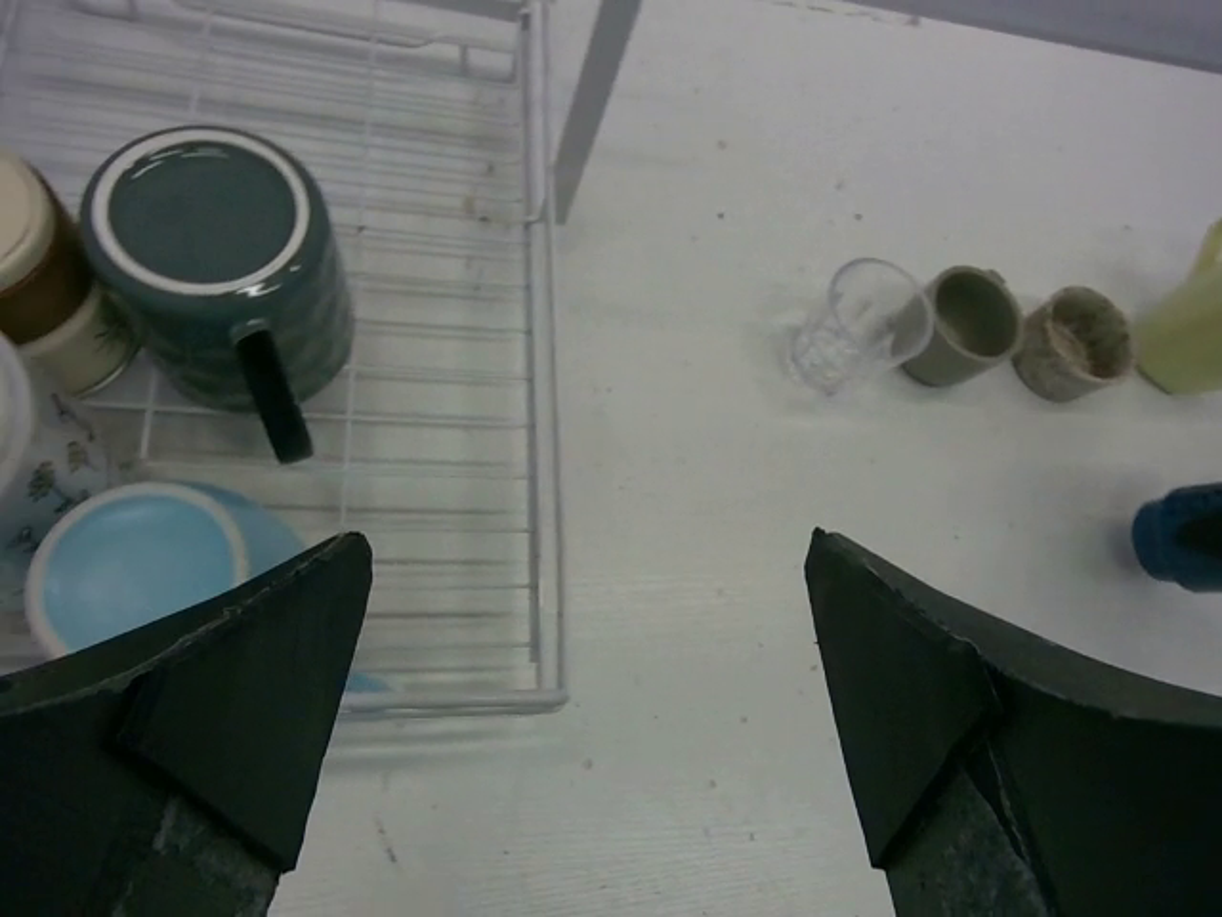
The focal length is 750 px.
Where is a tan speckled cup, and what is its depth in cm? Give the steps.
Location: (1075, 352)
Edge pixels: (1028, 387), (1120, 309)
Size in the image = √((1120 − 1028)² + (387 − 309)²) = 121 px
True size ≈ 8.1 cm
Distance from the camera = focal length × true size ÷ size in the image = 750 × 8.1 ÷ 121 = 50.2 cm
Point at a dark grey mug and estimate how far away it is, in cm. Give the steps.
Location: (205, 224)
Edge pixels: (147, 346), (331, 225)
Size in the image = √((331 − 147)² + (346 − 225)²) = 220 px
True size ≈ 8.3 cm
Distance from the camera = focal length × true size ÷ size in the image = 750 × 8.3 ÷ 220 = 28.3 cm
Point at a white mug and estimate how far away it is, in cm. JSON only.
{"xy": [58, 463], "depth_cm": 22.3}
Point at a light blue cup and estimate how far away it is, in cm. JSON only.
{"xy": [142, 553], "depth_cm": 21.5}
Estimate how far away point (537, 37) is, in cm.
42.3
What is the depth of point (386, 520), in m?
0.379
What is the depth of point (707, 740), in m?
0.383
